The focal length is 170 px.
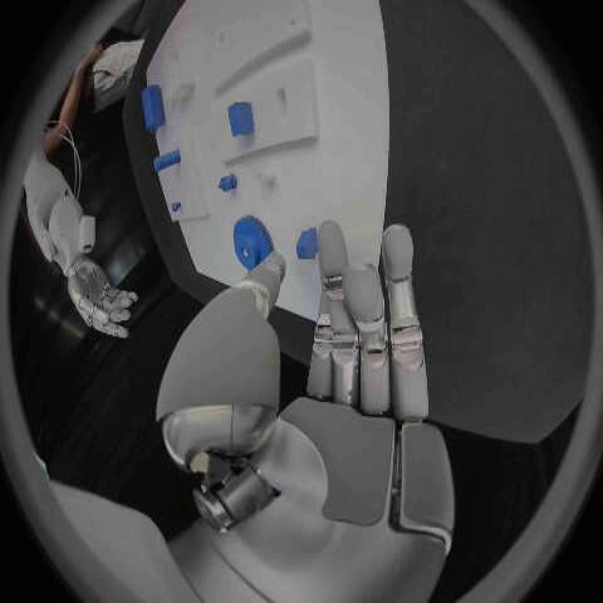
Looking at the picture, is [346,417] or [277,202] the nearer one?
[346,417]

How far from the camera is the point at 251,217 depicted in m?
0.175

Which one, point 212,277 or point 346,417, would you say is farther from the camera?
point 212,277

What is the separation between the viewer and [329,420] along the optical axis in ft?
0.234

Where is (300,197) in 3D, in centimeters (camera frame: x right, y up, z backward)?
(-0.4, 7.4, -14.1)

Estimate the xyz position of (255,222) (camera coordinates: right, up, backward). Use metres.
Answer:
(-0.053, 0.068, -0.172)

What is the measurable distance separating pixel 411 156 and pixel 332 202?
0.223 ft

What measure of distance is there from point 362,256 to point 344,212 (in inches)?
1.35

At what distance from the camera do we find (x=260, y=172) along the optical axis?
5.19 inches

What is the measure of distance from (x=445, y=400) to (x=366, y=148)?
26.1 cm

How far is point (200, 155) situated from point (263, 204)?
0.385 feet

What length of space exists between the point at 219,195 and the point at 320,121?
15.2 cm

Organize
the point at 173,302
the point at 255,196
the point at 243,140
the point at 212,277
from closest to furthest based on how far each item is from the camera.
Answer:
1. the point at 243,140
2. the point at 255,196
3. the point at 212,277
4. the point at 173,302

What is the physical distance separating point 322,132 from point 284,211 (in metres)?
0.070

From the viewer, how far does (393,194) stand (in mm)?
107

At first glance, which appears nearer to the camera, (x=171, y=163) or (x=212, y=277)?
(x=171, y=163)

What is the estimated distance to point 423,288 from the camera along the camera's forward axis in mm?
130

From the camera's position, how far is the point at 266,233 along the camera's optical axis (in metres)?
0.177

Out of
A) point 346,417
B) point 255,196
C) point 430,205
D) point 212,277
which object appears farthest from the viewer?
point 212,277

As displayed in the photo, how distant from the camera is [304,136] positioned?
103 mm

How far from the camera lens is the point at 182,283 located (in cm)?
51.2

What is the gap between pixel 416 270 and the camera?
127mm

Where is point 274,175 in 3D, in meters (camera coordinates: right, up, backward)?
(-0.028, 0.094, -0.140)
